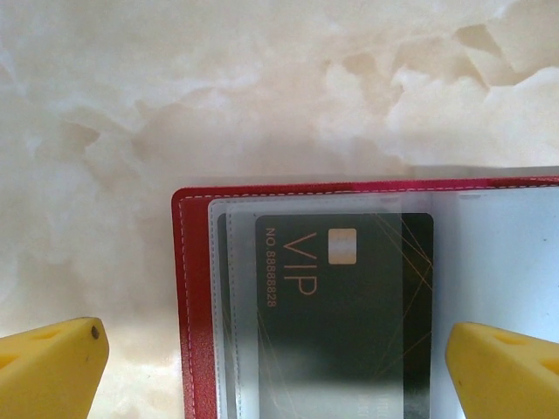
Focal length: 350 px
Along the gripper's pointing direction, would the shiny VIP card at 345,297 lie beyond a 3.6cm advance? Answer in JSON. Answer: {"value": false}
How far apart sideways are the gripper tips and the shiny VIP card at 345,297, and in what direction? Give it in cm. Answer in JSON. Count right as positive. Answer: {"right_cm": 2.2}
